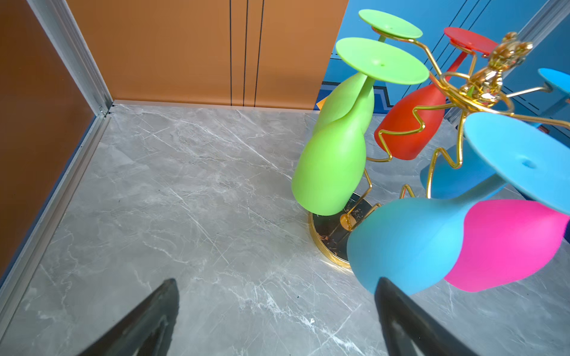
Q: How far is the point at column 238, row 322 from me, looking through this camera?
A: About 29.9 centimetres from the camera.
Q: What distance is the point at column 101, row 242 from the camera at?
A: 32.1 centimetres or so.
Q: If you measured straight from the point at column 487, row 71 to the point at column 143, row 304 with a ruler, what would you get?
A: About 28.9 centimetres, straight-line.
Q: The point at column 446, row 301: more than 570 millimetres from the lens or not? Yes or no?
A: no
